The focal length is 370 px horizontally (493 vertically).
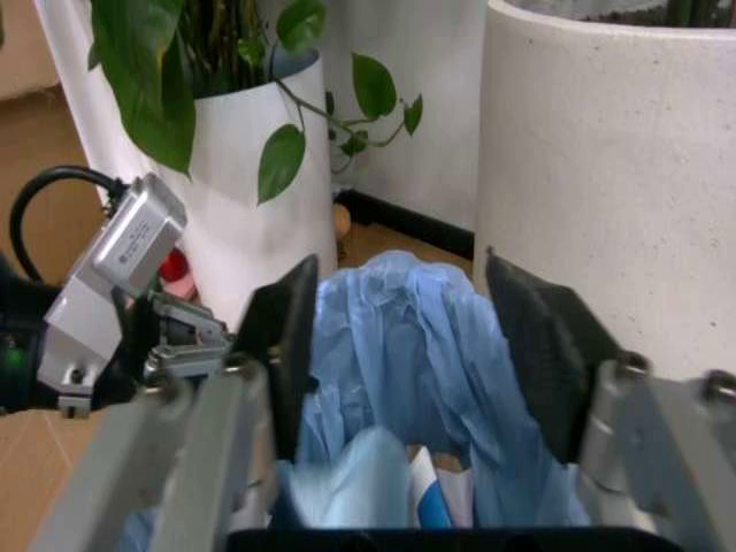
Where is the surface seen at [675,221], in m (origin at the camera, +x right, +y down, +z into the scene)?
(0.185, -0.026, 0.219)

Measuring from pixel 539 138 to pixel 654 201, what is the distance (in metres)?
0.082

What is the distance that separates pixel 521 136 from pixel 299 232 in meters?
0.555

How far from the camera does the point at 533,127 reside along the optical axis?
28.0 cm

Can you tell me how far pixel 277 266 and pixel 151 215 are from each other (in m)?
0.600

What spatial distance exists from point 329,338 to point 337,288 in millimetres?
29

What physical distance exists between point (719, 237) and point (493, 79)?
0.612 feet

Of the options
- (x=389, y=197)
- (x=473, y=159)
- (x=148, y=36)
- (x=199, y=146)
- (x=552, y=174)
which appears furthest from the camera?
(x=389, y=197)

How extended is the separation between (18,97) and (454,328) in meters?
1.180

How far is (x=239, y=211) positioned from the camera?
709 millimetres

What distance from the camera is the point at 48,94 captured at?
953 millimetres

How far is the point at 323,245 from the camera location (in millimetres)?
862

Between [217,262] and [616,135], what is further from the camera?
[217,262]

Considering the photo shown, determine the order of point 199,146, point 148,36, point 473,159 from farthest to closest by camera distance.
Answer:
point 473,159 > point 199,146 > point 148,36

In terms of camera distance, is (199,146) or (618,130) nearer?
(618,130)

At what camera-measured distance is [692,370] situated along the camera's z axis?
0.243m

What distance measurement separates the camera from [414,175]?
3.416 ft

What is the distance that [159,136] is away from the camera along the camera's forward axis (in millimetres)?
551

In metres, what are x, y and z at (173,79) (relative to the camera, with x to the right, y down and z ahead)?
(-0.254, -0.201, 0.497)

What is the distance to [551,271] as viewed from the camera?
0.296 m

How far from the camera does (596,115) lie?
0.234 m

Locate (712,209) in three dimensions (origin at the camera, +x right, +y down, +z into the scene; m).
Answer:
(0.194, -0.029, 0.205)
